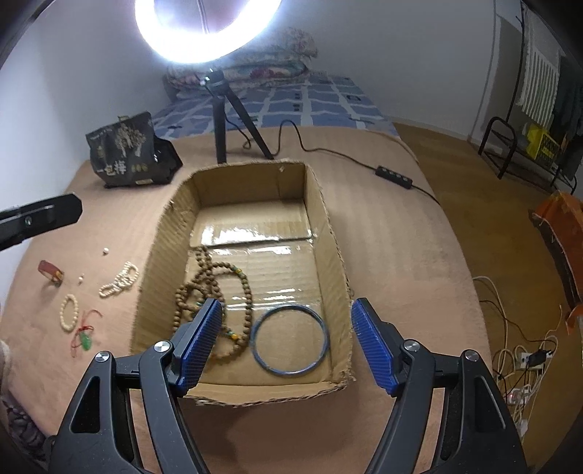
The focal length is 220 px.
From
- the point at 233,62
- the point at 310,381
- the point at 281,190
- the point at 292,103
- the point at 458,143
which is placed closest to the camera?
the point at 310,381

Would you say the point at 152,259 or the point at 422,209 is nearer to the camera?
the point at 152,259

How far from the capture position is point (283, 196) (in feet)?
1.034

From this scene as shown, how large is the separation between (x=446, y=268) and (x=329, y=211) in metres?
0.185

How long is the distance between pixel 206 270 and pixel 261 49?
103.5 cm

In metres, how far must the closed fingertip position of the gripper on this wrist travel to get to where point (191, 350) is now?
0.067

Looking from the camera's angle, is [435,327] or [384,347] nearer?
[384,347]

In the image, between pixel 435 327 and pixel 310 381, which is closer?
pixel 310 381

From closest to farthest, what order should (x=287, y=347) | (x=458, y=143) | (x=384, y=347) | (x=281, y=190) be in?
1. (x=384, y=347)
2. (x=287, y=347)
3. (x=281, y=190)
4. (x=458, y=143)

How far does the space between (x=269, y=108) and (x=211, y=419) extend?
0.798 meters

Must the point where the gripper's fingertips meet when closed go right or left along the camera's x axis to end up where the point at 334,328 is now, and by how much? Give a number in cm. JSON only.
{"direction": "right", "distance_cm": 4.0}

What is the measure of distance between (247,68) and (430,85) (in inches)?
50.81

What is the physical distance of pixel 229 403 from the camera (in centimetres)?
11.4

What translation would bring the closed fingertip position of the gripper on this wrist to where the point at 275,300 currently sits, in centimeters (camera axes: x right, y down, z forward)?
(-1.3, 2.3, 9.4)

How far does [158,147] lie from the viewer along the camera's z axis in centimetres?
33.2

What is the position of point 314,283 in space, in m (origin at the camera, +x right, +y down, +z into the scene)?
(0.029, 0.044, 0.234)

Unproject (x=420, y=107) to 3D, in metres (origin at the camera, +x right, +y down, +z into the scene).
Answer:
(1.003, -1.014, 1.238)

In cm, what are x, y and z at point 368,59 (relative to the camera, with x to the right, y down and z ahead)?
(53.6, -119.8, 103.3)

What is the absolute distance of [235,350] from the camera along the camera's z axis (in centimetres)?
18.6

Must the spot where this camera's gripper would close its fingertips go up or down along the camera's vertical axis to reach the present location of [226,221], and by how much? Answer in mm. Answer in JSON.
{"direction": "up", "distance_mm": 64}

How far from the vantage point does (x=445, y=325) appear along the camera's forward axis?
0.196 metres

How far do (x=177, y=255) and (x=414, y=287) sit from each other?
0.921ft

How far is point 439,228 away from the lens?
287mm

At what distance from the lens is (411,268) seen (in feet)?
0.804

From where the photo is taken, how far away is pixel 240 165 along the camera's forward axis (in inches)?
10.97

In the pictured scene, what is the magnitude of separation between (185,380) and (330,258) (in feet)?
0.538

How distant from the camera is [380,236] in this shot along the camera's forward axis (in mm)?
278
